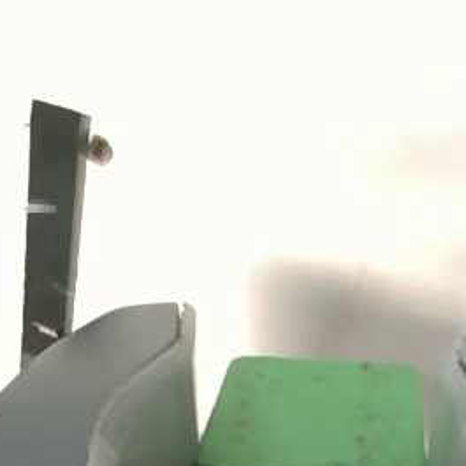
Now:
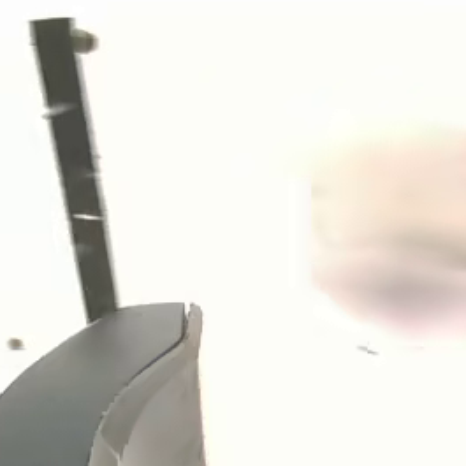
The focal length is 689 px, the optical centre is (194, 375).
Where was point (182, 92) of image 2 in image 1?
[194, 246]
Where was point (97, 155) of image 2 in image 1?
[74, 272]
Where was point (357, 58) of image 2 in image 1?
[416, 293]
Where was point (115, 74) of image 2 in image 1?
[119, 194]
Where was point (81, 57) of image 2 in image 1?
[86, 162]
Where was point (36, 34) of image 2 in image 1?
[36, 116]
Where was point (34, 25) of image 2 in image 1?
[38, 106]
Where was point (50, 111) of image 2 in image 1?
[31, 207]
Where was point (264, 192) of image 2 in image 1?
hidden
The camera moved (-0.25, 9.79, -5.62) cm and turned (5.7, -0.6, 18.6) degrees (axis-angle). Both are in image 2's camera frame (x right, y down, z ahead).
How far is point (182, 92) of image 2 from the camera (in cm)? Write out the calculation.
Same point in image 1: (194, 246)
Lens distortion: small
Without the rotation = (194, 246) rotated by (-5.7, 0.6, -18.6) degrees = (171, 320)
Parallax in y = 320 - 92 = 228 px
Pixels from centre = 320 - 375 = -55 px
Depth = (focal length * move down - pixels from centre * move ahead) / parallax = (689 * 9.79 - (-55) * (-5.62)) / 228 = (6745.31 - 309.1) / 228 = 6436.21 / 228 = 28.2 cm
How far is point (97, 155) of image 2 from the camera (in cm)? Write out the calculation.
Same point in image 1: (74, 272)
Lens distortion: small
Without the rotation = (74, 272) rotated by (-5.7, 0.6, -18.6) degrees = (67, 382)
Parallax in y = 382 - 155 = 227 px
Pixels from centre = 382 - 375 = 7 px
Depth = (focal length * move down - pixels from centre * move ahead) / parallax = (689 * 9.79 - 7 * (-5.62)) / 227 = (6745.31 - (-39.34)) / 227 = 6784.65 / 227 = 29.9 cm
